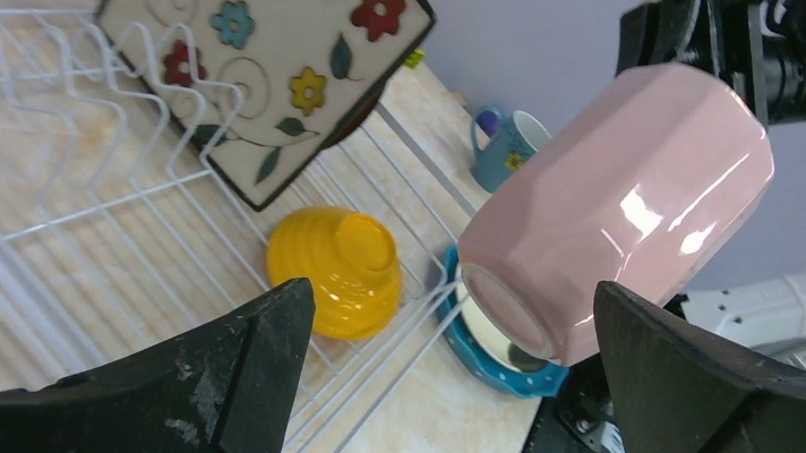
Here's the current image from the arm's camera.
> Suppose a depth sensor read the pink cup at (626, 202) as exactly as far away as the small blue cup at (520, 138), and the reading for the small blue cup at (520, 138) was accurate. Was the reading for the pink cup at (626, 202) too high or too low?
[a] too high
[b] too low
a
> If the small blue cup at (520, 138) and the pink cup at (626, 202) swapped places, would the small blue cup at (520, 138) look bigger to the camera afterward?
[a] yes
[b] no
a
